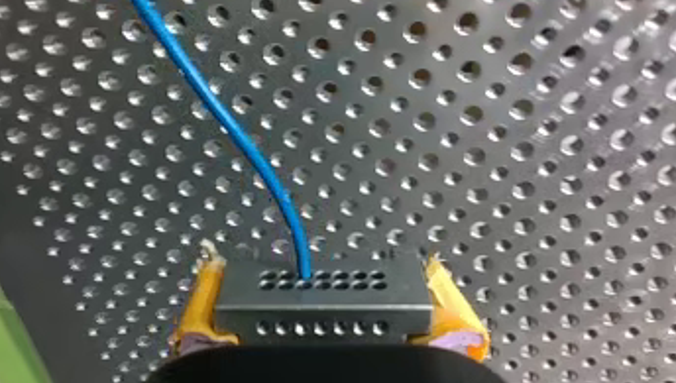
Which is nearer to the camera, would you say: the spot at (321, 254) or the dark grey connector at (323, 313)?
the dark grey connector at (323, 313)

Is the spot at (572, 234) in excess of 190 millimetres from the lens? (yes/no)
yes

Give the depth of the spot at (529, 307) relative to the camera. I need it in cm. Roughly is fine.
31 centimetres

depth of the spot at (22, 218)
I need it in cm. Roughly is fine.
32 centimetres

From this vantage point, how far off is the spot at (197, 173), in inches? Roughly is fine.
11 inches

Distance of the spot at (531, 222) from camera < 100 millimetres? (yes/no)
no

